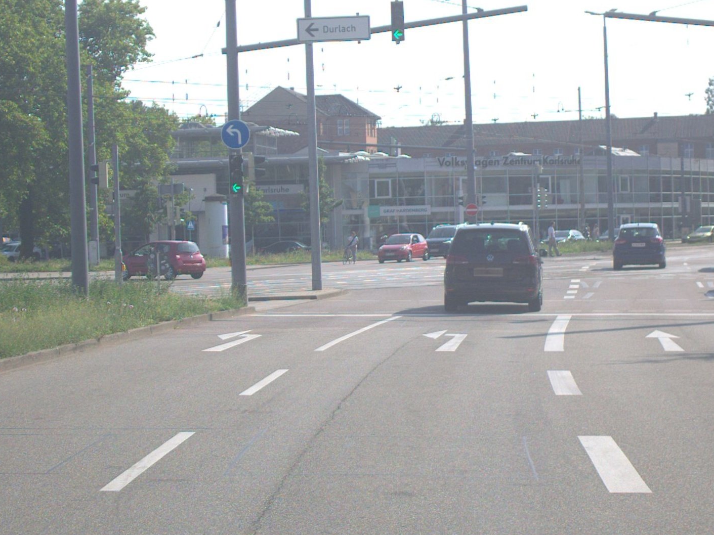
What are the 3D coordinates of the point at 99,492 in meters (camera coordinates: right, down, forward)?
(-1.51, 1.32, 10.19)

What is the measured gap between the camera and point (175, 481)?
1078 centimetres

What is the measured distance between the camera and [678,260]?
59.5 metres

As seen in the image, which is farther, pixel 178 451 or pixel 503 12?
pixel 503 12

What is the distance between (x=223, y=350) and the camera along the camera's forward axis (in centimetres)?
2237

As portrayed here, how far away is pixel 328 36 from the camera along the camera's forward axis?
35.4 metres

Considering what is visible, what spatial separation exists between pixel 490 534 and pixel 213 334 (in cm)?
1692

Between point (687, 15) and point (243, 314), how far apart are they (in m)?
11.4

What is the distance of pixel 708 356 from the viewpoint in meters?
21.2

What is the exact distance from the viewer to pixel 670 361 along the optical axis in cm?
2047

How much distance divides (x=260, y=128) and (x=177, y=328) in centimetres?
984

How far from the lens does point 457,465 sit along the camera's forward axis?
453 inches

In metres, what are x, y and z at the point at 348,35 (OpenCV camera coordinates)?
(-0.17, -4.72, 35.43)

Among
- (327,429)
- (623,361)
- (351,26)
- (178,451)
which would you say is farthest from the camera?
(351,26)

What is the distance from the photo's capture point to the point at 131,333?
78.2ft

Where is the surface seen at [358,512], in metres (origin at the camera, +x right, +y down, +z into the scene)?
(0.01, 1.33, 9.47)

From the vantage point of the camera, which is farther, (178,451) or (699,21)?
(699,21)

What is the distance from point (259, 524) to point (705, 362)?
39.8ft

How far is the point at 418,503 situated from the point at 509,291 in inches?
892

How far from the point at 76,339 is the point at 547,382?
6544mm

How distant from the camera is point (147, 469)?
37.0 feet

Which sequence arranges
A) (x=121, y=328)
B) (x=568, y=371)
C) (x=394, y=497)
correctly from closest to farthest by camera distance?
(x=394, y=497) < (x=568, y=371) < (x=121, y=328)
